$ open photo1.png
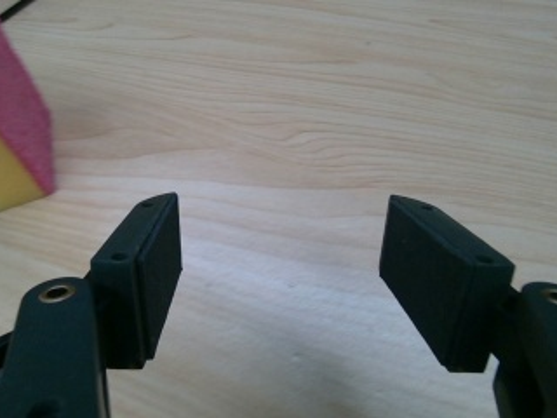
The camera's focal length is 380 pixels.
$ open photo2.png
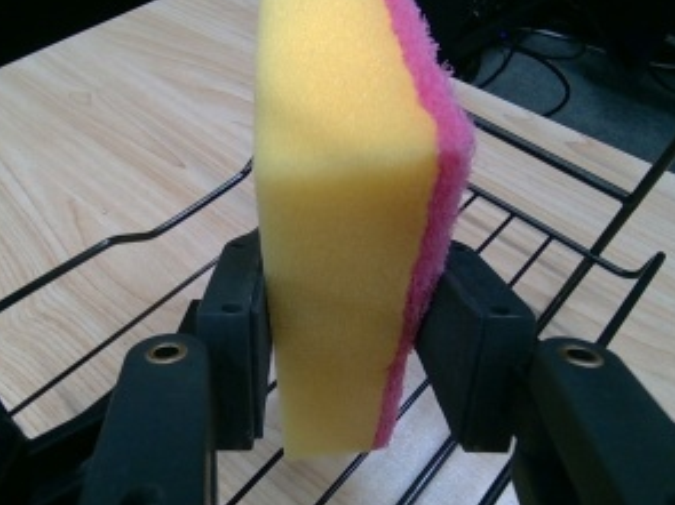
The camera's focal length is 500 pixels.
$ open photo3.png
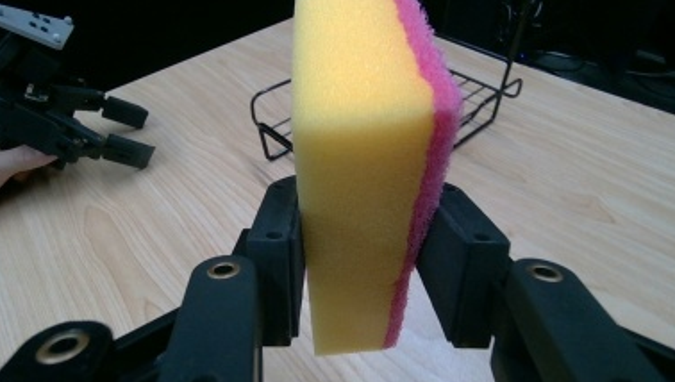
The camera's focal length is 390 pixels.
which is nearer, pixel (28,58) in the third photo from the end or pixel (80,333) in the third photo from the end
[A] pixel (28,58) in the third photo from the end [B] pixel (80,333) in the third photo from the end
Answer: B
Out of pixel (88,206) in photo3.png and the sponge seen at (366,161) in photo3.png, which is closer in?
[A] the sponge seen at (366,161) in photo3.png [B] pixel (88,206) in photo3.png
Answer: A
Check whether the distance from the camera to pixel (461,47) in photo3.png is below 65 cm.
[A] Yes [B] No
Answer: A
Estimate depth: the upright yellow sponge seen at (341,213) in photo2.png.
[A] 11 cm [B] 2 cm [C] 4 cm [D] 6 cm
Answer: D
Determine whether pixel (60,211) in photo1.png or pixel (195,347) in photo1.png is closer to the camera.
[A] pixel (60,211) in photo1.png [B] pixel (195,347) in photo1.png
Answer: B
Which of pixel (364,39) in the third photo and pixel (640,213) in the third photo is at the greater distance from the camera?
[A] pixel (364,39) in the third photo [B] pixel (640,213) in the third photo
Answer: B
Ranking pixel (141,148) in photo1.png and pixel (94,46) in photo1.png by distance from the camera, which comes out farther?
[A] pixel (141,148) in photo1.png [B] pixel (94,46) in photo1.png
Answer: B
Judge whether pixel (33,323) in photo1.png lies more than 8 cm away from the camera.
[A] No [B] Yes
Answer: A
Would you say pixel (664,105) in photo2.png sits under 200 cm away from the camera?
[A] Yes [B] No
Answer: A
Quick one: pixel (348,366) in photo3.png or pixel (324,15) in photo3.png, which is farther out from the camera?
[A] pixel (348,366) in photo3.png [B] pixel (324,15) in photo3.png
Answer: A
